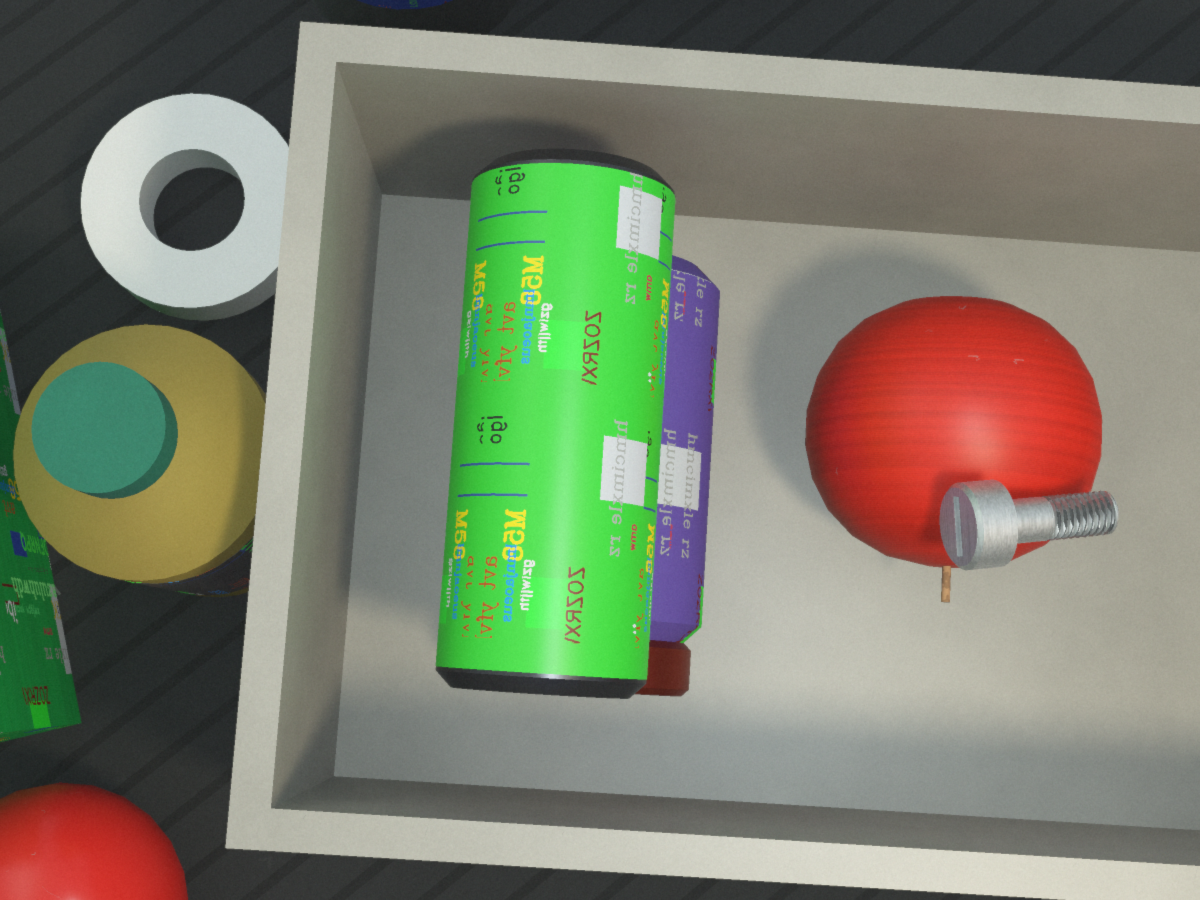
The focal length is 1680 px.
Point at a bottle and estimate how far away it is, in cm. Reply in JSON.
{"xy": [146, 459], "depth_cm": 37.8}
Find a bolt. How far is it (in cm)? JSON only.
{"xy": [1006, 521], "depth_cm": 42.5}
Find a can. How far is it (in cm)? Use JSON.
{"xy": [557, 427], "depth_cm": 40.3}
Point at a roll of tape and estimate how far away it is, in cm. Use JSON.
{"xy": [138, 185], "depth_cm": 51.1}
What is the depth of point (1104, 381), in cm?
52.9
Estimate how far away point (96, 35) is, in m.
0.536
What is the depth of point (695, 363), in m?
0.471
